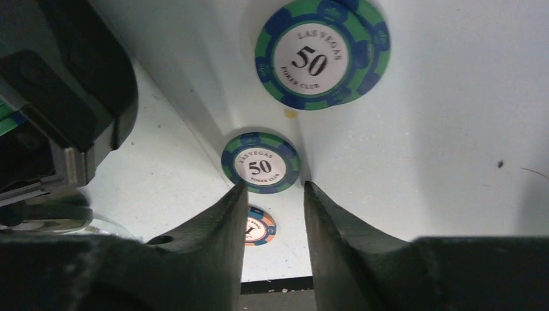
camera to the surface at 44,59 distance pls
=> 7.3 centimetres
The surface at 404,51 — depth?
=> 9.8 centimetres
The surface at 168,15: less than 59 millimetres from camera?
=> no
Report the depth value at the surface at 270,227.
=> 17.5 centimetres
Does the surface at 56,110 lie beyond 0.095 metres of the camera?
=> no
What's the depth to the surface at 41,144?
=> 8.9 centimetres
